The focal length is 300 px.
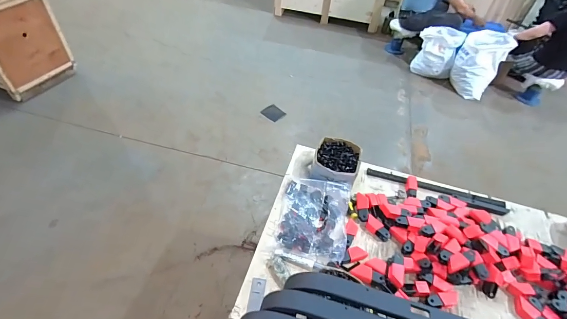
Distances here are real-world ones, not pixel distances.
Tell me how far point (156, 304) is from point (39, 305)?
60.1cm

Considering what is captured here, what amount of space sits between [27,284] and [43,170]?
607 millimetres

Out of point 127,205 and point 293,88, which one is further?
point 293,88

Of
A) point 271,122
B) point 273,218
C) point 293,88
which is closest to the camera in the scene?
point 273,218

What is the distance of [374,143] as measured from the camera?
2403 mm

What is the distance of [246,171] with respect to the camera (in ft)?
6.416

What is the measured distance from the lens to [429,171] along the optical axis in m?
2.124

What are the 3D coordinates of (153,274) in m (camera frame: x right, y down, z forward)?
(-0.629, 0.557, 1.472)

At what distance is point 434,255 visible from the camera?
0.803 meters

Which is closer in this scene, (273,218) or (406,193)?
(273,218)

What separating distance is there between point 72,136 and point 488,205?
6.950 ft

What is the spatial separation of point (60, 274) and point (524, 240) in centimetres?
196.2

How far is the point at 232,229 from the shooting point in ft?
5.674

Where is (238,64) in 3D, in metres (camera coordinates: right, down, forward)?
(-0.404, -0.847, 2.697)

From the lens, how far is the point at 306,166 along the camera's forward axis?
1033mm

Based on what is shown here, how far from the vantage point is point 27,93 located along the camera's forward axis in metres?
2.166

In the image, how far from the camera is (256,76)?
265.9cm

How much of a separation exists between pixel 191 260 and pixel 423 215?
1143mm

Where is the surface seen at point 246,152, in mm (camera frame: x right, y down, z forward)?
(-257, -49, 2124)

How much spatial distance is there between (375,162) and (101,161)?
6.006 ft

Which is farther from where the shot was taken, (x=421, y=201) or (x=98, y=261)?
(x=98, y=261)

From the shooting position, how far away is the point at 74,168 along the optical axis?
1751mm

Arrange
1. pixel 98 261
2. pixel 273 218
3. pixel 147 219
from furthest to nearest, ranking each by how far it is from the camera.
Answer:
pixel 147 219, pixel 98 261, pixel 273 218
